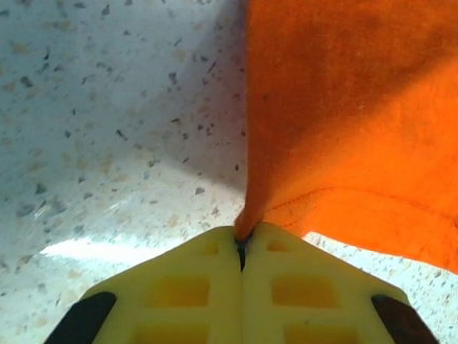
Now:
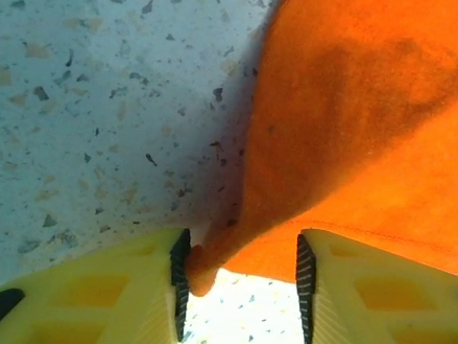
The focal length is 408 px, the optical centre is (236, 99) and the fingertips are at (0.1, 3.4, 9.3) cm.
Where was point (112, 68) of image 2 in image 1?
[81, 59]
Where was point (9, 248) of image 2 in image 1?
[9, 212]
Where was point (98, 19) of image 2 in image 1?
[67, 21]
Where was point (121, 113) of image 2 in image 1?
[92, 96]
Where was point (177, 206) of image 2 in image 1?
[149, 175]
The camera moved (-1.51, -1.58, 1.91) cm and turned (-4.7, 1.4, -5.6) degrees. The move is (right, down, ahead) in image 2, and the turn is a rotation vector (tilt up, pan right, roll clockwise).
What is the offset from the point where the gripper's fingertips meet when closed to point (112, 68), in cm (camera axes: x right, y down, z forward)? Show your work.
In image 1: (81, 59)
Lens distortion: small
With the camera's turn undone = (81, 59) rotated by (4.7, -1.4, 5.6) degrees = (74, 8)
Disparity in y = 8 - 68 = -60 px
Pixels from centre = 8 - 99 = -91 px
Depth = (focal length * move down - pixels from centre * move ahead) / disparity = (408 * (-1.58) - (-91) * 1.91) / (-60) = (-644.64 - (-173.81)) / (-60) = -470.83 / (-60) = 7.8 cm
Right of the camera = (x - centre x) * depth / focal length = (112 - 236) * 7.8 / 408 = -2.4 cm
Down from the camera = (y - centre y) * depth / focal length = (68 - 99) * 7.8 / 408 = -0.6 cm
From the fingertips = (right, down, depth) - fingertips = (-2.4, -0.6, 7.8) - (0.1, 3.4, 9.3) = (-2.5, -4.0, -1.5) cm
Between the fingers? no
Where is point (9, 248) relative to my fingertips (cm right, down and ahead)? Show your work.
In image 1: (9, 212)
Lens distortion: small
With the camera's turn undone = (9, 212) rotated by (4.7, -1.4, 5.6) degrees = (-9, 155)
Disparity in y = 155 - 248 = -93 px
Pixels from centre = 155 - 99 = 56 px
Depth = (focal length * move down - pixels from centre * move ahead) / disparity = (408 * (-1.58) - 56 * 1.91) / (-93) = (-644.64 - 106.96) / (-93) = -751.6 / (-93) = 8.1 cm
Right of the camera = (x - centre x) * depth / focal length = (9 - 236) * 8.1 / 408 = -4.5 cm
Down from the camera = (y - centre y) * depth / focal length = (248 - 99) * 8.1 / 408 = 3.0 cm
From the fingertips = (right, down, depth) - fingertips = (-4.5, 3.0, 8.1) - (0.1, 3.4, 9.3) = (-4.6, -0.4, -1.2) cm
Between the fingers? maybe
